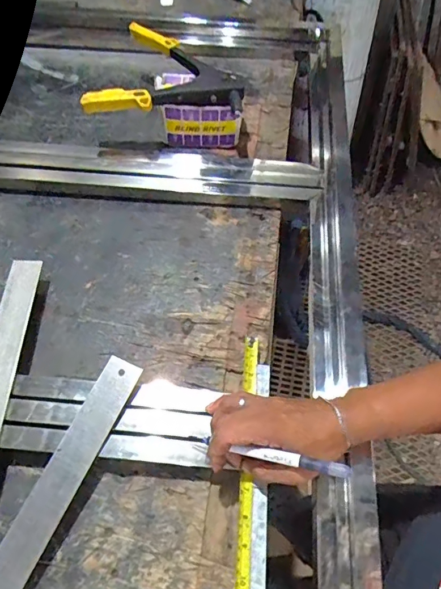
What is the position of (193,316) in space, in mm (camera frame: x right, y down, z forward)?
(-37, 30, 594)

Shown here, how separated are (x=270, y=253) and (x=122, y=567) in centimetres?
42.8

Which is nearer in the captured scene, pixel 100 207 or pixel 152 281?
pixel 152 281

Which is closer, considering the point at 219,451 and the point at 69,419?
the point at 219,451

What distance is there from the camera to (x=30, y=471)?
49.6cm

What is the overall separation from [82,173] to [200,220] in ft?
0.659

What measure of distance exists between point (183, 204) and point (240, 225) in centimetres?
9.7

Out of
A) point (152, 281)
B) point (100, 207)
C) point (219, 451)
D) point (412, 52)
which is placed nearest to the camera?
point (219, 451)

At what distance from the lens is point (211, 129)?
71.7 centimetres

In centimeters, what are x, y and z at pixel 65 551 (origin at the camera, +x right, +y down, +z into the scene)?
(-16.2, 26.8, 45.7)

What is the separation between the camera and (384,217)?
1681mm

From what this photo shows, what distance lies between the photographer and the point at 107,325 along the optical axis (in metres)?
0.586

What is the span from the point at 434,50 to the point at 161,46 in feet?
5.230

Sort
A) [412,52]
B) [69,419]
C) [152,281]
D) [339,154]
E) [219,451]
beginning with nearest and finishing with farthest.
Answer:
[219,451] → [69,419] → [152,281] → [412,52] → [339,154]

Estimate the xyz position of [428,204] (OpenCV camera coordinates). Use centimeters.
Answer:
(81.2, -35.1, 171.4)

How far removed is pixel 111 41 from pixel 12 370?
2.304ft

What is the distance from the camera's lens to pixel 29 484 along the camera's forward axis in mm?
490

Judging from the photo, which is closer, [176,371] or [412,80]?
[176,371]

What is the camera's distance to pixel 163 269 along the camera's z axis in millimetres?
631

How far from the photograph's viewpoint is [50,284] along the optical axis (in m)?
0.615

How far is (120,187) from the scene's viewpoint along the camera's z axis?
68.8cm

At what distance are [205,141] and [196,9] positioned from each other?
46.9 centimetres

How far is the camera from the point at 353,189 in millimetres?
1677
